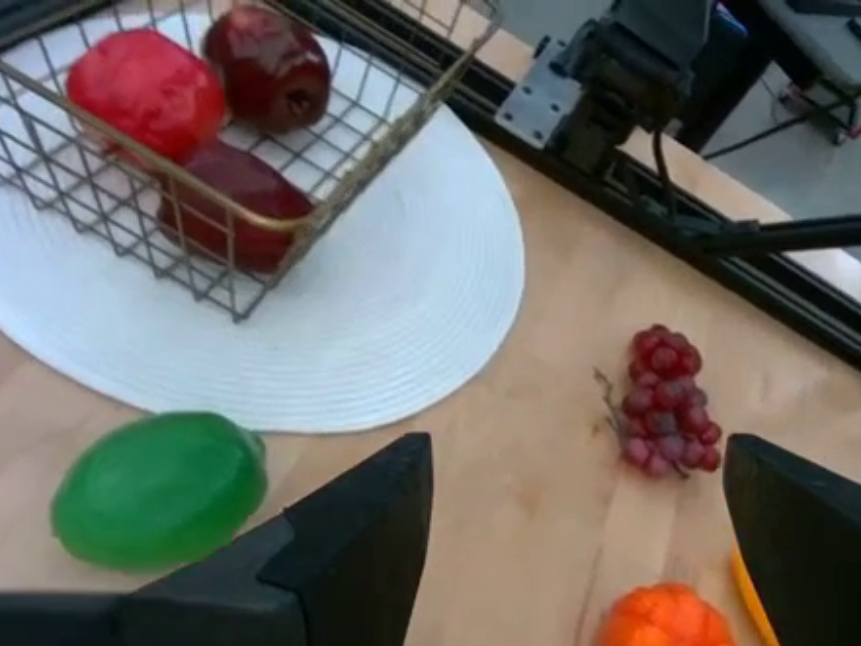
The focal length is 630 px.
- How far would my fingertips travel in a straight line to get to the green lime near column 159, row 490?
- 22.3 cm.
